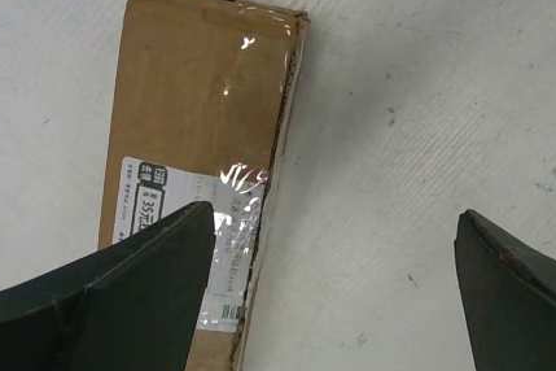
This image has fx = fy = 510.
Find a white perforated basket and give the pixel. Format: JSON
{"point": null}

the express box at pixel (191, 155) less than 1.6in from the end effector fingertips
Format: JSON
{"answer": false}

